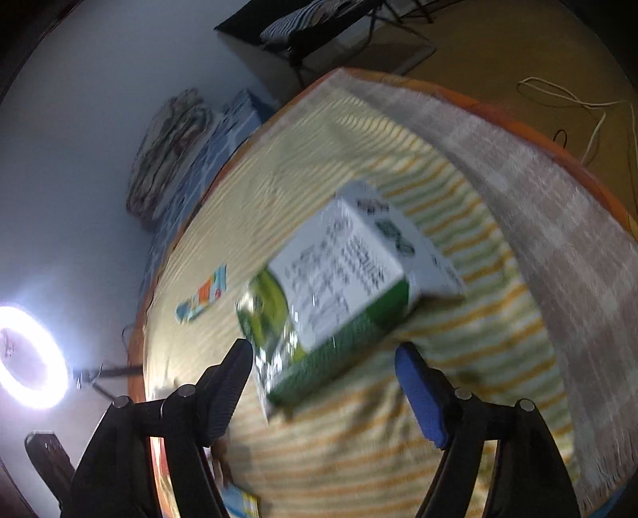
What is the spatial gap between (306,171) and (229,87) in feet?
5.15

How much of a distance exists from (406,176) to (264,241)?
133mm

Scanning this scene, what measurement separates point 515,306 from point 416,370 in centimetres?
5.5

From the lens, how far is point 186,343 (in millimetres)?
268

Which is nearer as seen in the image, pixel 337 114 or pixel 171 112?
pixel 337 114

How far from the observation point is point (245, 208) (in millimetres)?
266

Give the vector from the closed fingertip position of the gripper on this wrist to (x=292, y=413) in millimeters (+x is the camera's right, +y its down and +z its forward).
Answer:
(-19, 51, 10)

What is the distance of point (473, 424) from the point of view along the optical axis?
5.0 centimetres

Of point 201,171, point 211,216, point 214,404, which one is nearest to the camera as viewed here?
point 214,404

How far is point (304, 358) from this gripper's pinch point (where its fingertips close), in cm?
1.7

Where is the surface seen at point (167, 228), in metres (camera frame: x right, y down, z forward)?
(-0.613, -0.195, 0.831)

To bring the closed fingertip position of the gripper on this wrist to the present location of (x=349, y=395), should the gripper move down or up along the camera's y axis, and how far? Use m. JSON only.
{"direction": "down", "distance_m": 0.027}

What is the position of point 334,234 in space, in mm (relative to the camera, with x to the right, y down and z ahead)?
(7, -22, 123)

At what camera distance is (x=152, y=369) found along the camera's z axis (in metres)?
0.35

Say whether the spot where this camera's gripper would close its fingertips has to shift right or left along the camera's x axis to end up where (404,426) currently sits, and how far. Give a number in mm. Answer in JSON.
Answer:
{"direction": "right", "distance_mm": 39}

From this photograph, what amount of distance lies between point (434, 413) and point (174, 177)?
4.542ft

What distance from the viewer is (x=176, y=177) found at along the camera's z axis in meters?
1.04

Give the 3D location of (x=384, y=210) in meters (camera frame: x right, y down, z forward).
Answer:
(0.032, -0.033, 0.117)

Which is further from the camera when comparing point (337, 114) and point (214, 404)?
point (337, 114)

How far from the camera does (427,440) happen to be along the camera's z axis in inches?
3.45

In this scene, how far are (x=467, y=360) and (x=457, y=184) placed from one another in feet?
0.32

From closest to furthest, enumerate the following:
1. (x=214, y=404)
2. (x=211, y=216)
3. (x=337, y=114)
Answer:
(x=214, y=404), (x=337, y=114), (x=211, y=216)

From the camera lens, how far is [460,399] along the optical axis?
0.06 meters

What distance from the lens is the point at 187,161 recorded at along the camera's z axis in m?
1.02

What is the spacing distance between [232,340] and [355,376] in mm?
126

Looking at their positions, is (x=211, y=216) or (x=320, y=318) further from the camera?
(x=211, y=216)

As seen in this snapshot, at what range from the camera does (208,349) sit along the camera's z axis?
0.23 meters
